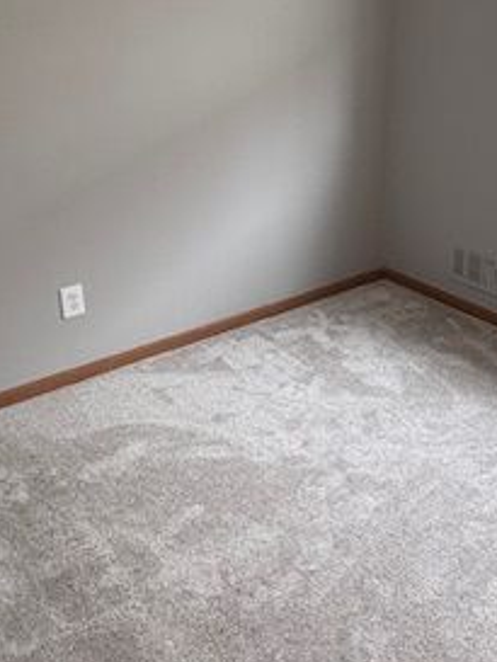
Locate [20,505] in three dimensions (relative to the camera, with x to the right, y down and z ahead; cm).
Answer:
(-62, 46, 245)

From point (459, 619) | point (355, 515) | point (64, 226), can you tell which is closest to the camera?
point (459, 619)

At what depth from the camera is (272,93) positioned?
315cm

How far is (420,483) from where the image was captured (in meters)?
2.43

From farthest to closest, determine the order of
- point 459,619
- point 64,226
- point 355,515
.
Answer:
1. point 64,226
2. point 355,515
3. point 459,619

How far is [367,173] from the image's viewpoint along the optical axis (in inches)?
143

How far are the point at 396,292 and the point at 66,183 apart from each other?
1.67 m

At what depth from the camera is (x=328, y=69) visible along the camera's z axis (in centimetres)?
327

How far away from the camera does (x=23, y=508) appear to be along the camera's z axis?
8.01 ft

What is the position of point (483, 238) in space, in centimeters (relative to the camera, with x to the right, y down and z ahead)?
(102, -40, 328)

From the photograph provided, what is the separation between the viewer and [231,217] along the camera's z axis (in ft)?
10.7

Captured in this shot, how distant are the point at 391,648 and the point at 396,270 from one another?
2.23 metres

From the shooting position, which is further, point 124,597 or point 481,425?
point 481,425

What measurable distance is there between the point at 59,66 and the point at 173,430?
4.18 feet

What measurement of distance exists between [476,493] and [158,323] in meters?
1.44

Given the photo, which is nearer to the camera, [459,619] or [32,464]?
[459,619]

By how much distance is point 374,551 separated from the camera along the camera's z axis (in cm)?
218

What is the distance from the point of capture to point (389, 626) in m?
1.95

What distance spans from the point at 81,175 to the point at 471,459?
5.39 ft

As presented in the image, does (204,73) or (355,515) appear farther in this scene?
(204,73)

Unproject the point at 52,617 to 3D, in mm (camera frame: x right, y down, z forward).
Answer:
(-437, 641, 2063)

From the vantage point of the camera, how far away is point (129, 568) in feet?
7.18

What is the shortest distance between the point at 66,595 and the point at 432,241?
7.17 ft
